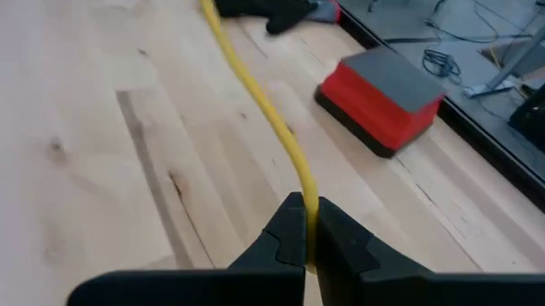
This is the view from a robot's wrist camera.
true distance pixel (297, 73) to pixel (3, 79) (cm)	28
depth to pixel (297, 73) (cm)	37
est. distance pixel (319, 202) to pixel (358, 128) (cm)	24
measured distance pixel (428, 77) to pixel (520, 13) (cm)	514
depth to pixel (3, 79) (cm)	25
